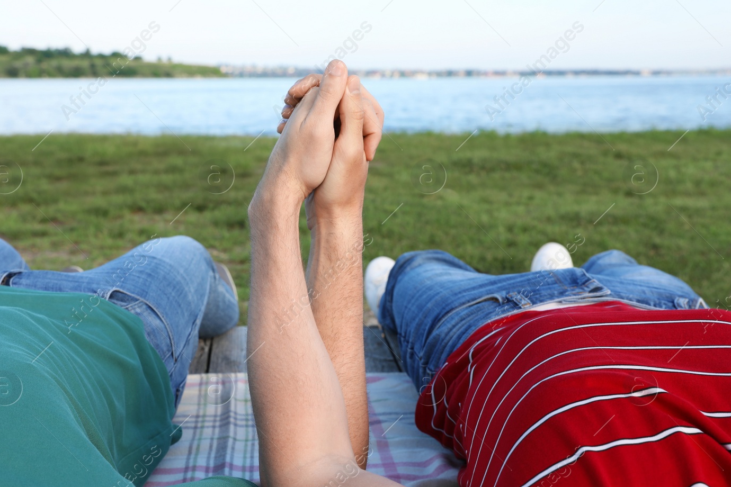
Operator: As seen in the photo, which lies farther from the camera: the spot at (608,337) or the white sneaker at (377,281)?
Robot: The white sneaker at (377,281).
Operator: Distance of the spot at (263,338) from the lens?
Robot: Approx. 1012mm.
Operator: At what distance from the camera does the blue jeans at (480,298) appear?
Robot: Approx. 1393mm.
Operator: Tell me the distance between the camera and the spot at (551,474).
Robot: Approx. 914mm.
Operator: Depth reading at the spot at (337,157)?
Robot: Approx. 1100mm.
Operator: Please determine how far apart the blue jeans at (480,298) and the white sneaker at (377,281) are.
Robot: Approx. 623mm.
